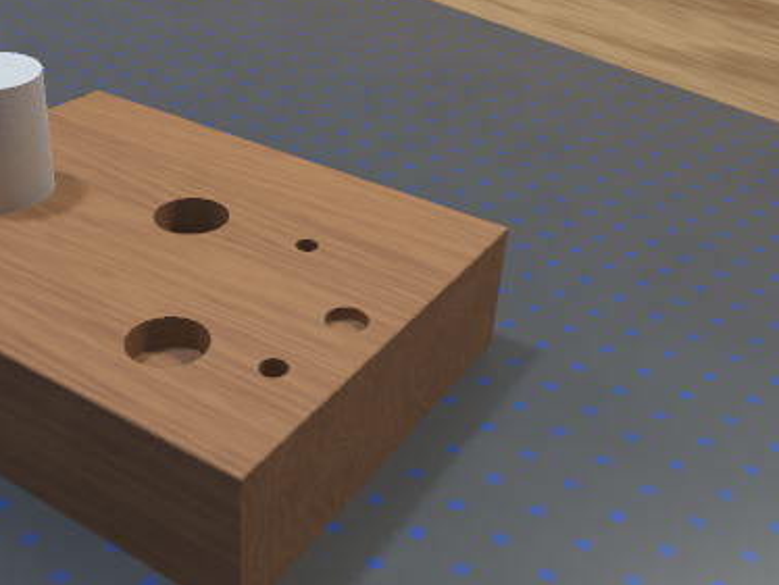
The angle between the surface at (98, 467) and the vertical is 0°.
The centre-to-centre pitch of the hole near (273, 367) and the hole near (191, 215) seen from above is 3 inches.
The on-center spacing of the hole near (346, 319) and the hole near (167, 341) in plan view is 2 inches.
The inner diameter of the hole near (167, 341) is 1 inch.
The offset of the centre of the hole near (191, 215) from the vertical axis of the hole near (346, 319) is 3 inches.
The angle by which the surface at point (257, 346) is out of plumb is 90°.
